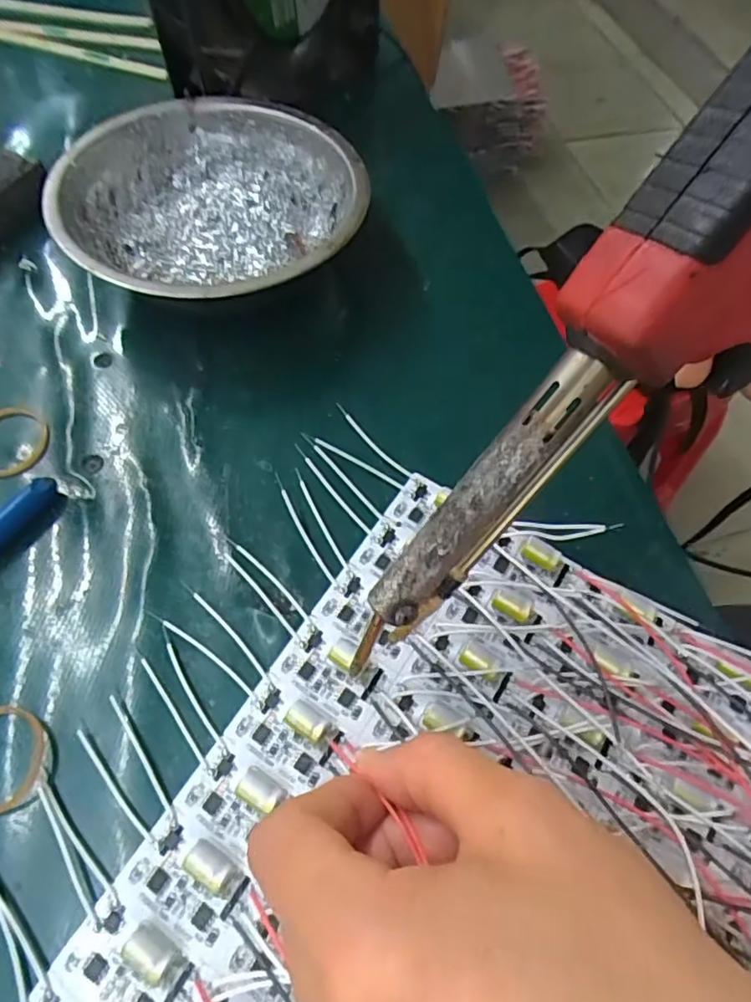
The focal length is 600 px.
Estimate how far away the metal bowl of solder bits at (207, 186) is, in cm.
26.6
